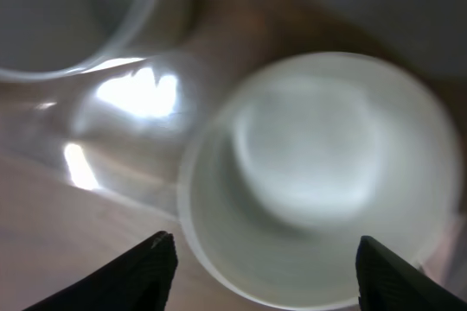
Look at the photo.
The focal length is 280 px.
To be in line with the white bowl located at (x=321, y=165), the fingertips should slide 3.9 cm to the right.
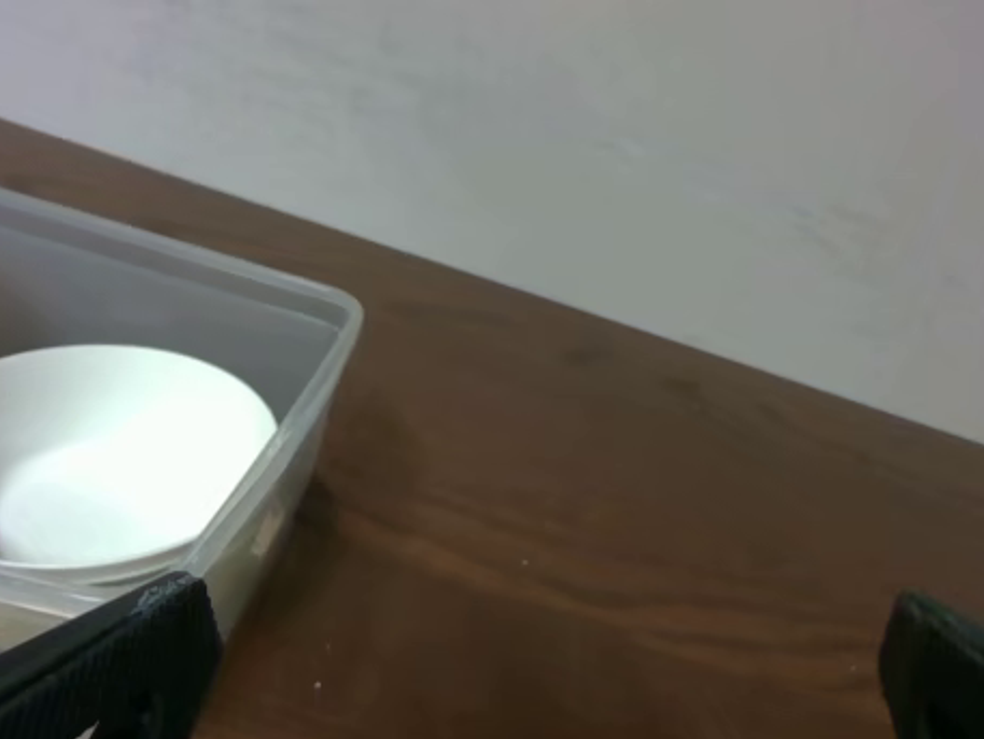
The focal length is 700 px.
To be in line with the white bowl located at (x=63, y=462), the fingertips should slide 17.8 cm to the left.
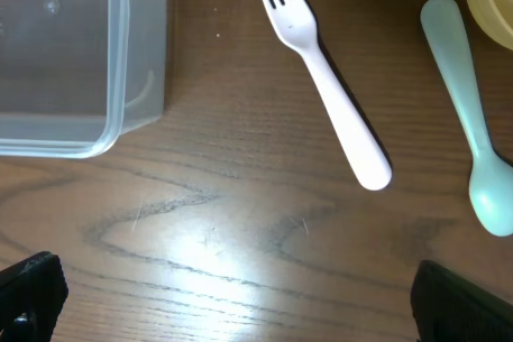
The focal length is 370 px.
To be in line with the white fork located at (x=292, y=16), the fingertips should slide 3.8 cm to the right.
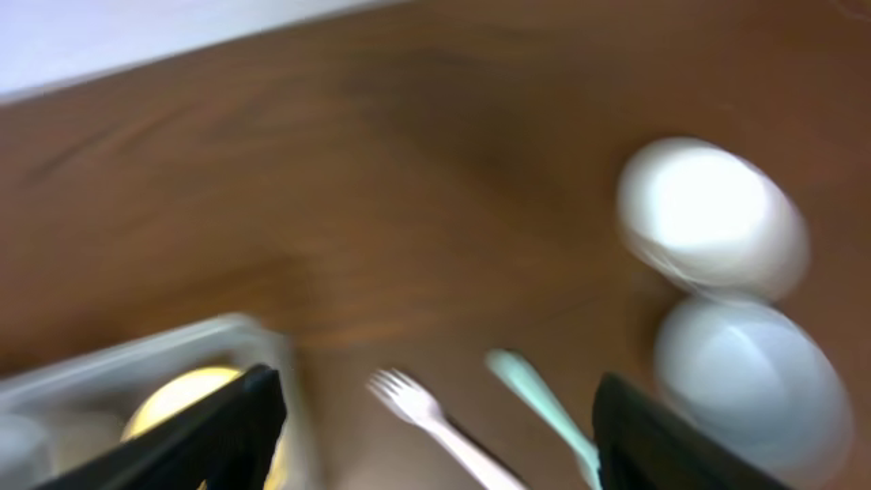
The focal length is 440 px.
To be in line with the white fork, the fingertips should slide 2.3 cm to the left.
